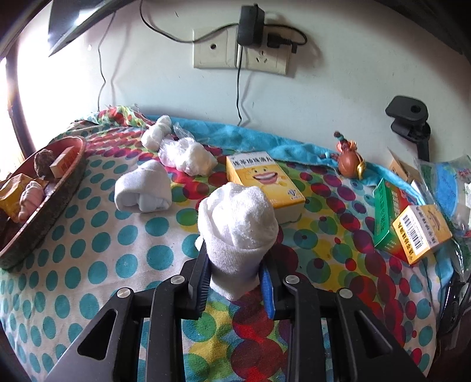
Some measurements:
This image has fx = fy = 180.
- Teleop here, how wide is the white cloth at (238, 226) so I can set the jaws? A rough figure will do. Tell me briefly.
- About 38 mm.
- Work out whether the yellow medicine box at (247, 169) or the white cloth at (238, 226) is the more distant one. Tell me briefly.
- The yellow medicine box, by depth.
